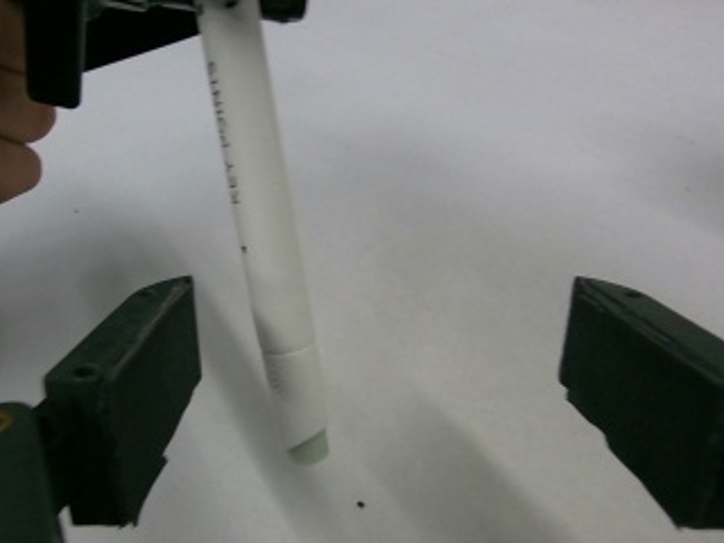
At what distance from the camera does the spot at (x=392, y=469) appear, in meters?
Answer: 0.141 meters
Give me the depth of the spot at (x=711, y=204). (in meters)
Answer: 0.204 meters
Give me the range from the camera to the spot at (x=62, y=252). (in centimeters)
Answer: 23.1 centimeters
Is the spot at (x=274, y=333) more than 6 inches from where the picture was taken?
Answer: Nope
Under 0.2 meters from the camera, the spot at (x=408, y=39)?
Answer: Nope
